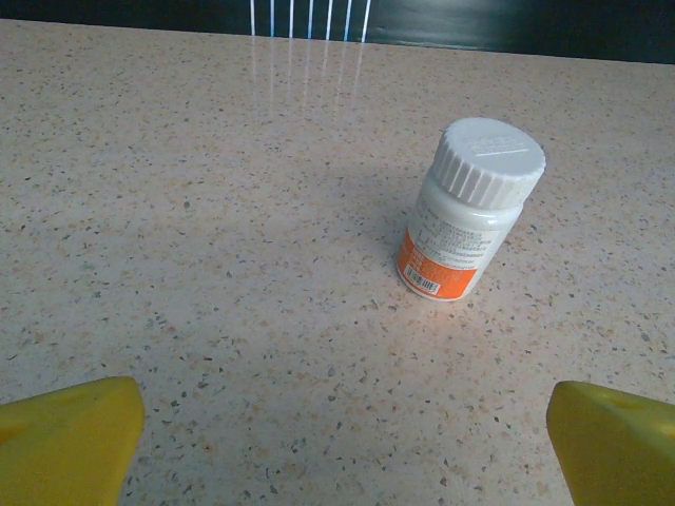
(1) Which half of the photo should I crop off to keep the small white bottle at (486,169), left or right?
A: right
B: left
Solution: B
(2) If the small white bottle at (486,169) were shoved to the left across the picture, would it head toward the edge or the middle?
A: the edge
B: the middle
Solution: B
